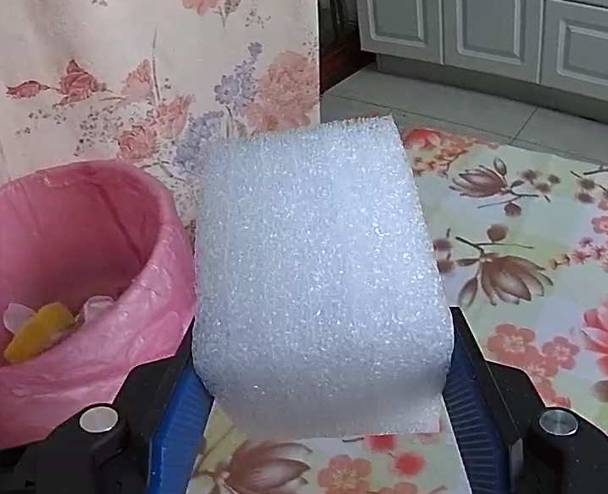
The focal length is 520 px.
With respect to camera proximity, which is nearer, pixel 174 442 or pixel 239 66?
pixel 174 442

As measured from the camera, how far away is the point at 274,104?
676 mm

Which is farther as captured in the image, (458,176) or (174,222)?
(458,176)

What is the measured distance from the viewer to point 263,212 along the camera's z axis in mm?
115

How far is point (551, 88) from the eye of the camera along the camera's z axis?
1598 mm

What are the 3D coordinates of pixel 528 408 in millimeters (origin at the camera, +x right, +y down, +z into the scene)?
(38, 28, 80)

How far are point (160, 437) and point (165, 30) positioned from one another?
51.8cm

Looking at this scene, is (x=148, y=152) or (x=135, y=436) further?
(x=148, y=152)

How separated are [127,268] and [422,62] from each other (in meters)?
1.720

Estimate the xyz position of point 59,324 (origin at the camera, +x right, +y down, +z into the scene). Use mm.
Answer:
(-208, 70, 408)

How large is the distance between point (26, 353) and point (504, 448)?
420mm

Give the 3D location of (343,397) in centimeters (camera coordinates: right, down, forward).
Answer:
(0.8, 3.2, 10.6)

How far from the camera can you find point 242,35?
59.3cm

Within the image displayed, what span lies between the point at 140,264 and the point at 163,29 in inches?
9.79

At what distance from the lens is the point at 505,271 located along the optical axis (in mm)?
357

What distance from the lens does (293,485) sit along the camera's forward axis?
0.269 m

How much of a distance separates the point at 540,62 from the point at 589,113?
0.811 feet

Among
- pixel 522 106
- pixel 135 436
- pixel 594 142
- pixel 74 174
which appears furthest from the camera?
pixel 522 106

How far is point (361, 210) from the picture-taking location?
111 millimetres

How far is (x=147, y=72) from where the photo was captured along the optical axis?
1.663 feet

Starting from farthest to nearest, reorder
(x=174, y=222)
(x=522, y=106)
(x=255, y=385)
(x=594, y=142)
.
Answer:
(x=522, y=106) > (x=594, y=142) > (x=174, y=222) > (x=255, y=385)

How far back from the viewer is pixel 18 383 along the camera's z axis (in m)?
0.241

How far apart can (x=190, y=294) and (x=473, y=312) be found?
7.71 inches
